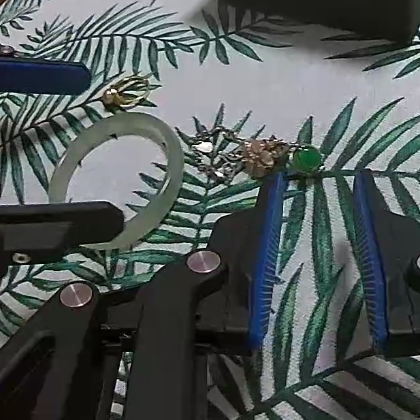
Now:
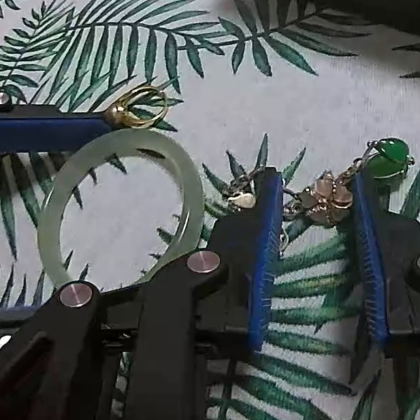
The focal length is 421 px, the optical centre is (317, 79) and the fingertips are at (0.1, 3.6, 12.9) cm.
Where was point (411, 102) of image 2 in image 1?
[331, 75]
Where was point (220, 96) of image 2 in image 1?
[189, 80]
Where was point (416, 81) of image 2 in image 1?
[336, 61]
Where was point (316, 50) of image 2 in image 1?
[262, 44]
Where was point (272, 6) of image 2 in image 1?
[231, 16]
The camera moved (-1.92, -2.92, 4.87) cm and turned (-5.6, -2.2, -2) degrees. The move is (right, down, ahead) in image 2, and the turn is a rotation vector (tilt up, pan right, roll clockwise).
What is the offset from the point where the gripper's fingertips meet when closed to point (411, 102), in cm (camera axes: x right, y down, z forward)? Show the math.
In image 1: (331, 75)
Lens distortion: small
Corrected for the turn = (331, 75) rotated by (5.6, 2.2, 2) degrees = (348, 34)
Shift in y = 34 − 102 = -68 px
Pixels from centre = 34 − 79 = -45 px
Depth = (focal length × move down − pixels from centre × move ahead) ÷ shift = (421 × (-2.92) − (-45) × 4.87) ÷ (-68) = (-1229.32 − (-219.15)) ÷ (-68) = -1010.17 ÷ (-68) = 14.9 cm
Right of the camera = (x − centre x) × depth ÷ focal length = (411 − 317) × 14.9 ÷ 421 = 3.3 cm
Down from the camera = (y − centre y) × depth ÷ focal length = (102 − 79) × 14.9 ÷ 421 = 0.8 cm
Offset = (right, down, depth) − fingertips = (3.3, 0.8, 14.9) − (0.1, 3.6, 12.9) = (3.2, -2.8, 2.0) cm
Between the fingers? no
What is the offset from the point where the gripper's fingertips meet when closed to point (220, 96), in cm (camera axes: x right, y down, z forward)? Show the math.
In image 1: (189, 80)
Lens distortion: small
Corrected for the turn = (189, 80) rotated by (5.6, 2.2, 2) degrees = (207, 35)
Shift in y = 35 − 96 = -61 px
Pixels from centre = 35 − 79 = -44 px
Depth = (focal length × move down − pixels from centre × move ahead) ÷ shift = (421 × (-2.92) − (-44) × 4.87) ÷ (-61) = (-1229.32 − (-214.28)) ÷ (-61) = -1015.04 ÷ (-61) = 16.6 cm
Right of the camera = (x − centre x) × depth ÷ focal length = (220 − 317) × 16.6 ÷ 421 = -3.8 cm
Down from the camera = (y − centre y) × depth ÷ focal length = (96 − 79) × 16.6 ÷ 421 = 0.7 cm
Offset = (right, down, depth) − fingertips = (-3.8, 0.7, 16.6) − (0.1, 3.6, 12.9) = (-3.9, -2.9, 3.7) cm
Between the fingers? no
